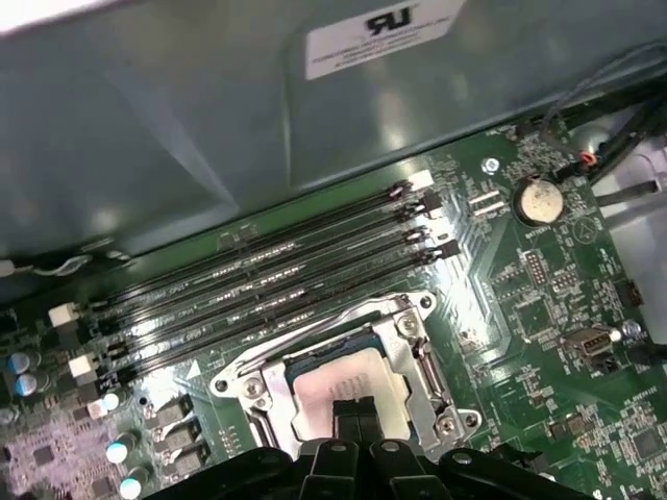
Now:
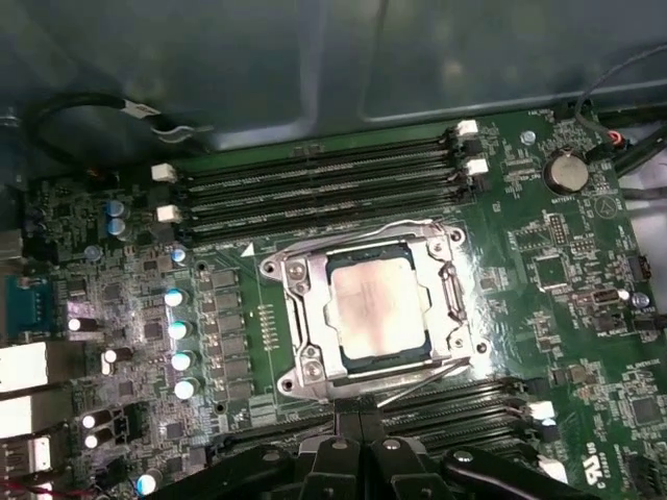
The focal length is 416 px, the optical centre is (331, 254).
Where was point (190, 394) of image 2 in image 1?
out of view
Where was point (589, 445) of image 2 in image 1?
[595, 493]
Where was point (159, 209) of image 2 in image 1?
[72, 363]
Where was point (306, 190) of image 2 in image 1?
[246, 284]
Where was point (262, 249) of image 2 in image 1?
[208, 365]
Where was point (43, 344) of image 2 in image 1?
out of view
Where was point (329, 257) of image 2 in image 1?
[287, 363]
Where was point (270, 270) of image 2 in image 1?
[223, 389]
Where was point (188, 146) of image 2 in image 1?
[89, 264]
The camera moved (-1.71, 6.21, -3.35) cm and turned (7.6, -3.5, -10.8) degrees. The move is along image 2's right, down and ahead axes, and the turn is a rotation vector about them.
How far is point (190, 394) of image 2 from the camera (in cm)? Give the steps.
Same point in image 1: out of view, so can't triangulate
Depth ≈ 18.0 cm
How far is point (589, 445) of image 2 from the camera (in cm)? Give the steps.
Same point in image 1: (595, 493)
Lens distortion: small
Without the rotation = (595, 493) rotated by (-7.6, 3.5, 10.8) degrees = (599, 642)
Disparity in y = 642 − 445 = 197 px
Pixels from centre = 642 − 254 = 388 px
Depth = (focal length × move down − pixels from centre × move ahead) / disparity = (416 × 6.21 − 388 × (-3.35)) / 197 = (2583.36 − (-1299.8)) / 197 = 3883.16 / 197 = 19.7 cm
